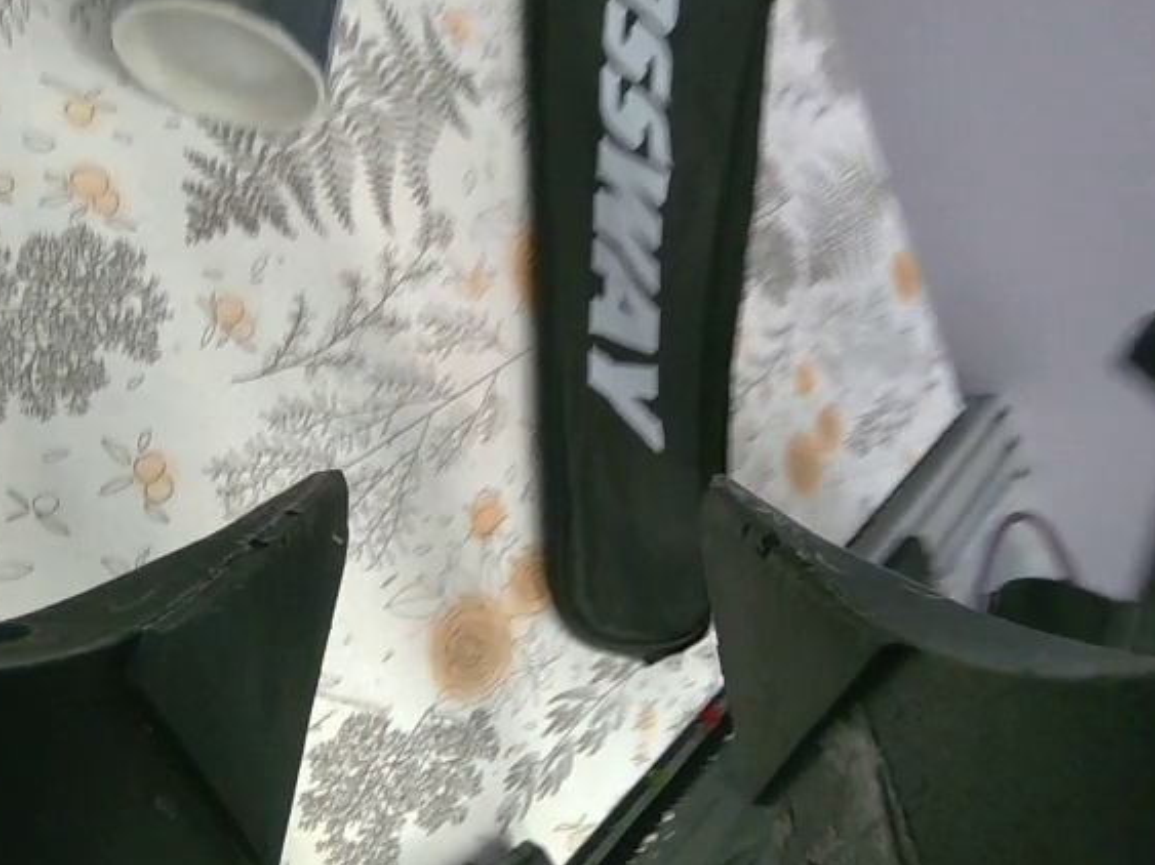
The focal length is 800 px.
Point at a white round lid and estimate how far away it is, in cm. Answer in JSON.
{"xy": [224, 64], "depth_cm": 26.5}
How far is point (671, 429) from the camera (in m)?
0.41
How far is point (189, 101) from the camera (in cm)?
28.4
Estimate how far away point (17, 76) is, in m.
0.25
